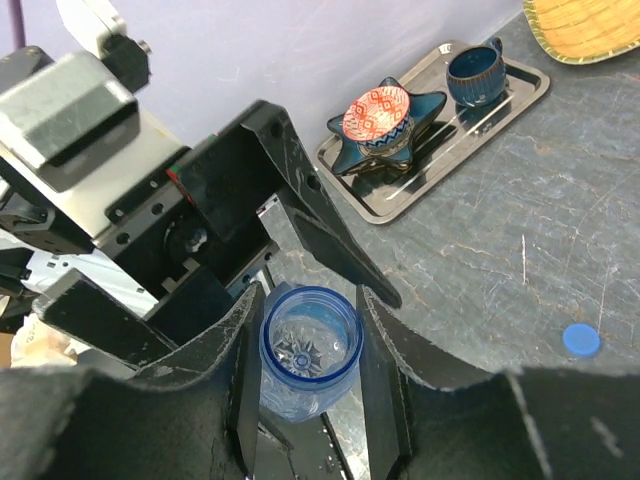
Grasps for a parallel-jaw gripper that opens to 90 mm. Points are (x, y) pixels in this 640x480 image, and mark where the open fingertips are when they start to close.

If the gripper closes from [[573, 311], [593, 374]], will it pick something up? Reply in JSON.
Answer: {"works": true}

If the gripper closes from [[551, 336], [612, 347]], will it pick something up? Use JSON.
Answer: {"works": true}

